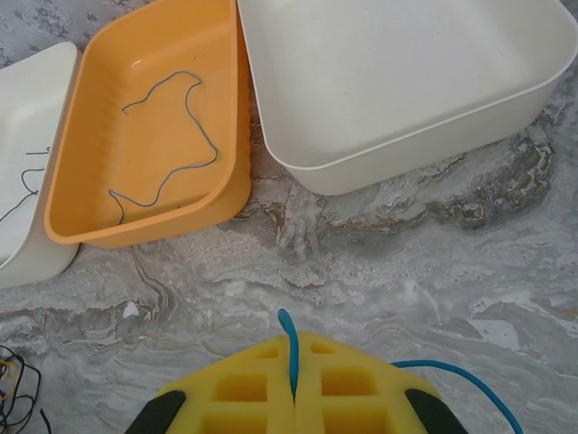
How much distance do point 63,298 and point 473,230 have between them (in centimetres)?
47.2

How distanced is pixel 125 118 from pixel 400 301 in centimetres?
45.5

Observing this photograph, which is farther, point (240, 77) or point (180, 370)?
point (240, 77)

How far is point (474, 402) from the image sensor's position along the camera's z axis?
0.841ft

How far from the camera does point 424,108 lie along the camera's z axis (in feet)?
1.179

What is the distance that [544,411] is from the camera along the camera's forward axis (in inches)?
9.49

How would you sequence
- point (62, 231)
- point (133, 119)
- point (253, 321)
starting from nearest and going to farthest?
point (253, 321)
point (62, 231)
point (133, 119)

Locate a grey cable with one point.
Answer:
[216,153]

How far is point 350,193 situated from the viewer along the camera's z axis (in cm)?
35.5

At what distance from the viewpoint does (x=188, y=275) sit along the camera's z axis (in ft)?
1.268

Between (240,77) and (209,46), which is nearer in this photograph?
(240,77)

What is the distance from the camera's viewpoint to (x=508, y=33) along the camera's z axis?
1.105 feet

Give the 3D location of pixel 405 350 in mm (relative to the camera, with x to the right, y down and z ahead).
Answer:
(94, 108, 285)

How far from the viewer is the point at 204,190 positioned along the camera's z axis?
0.416m

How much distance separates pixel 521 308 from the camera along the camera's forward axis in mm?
268

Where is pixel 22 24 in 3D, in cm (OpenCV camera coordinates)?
(-40.0, -28.7, 52.2)

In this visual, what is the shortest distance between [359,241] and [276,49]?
0.943 feet

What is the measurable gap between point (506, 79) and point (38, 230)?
52.2cm
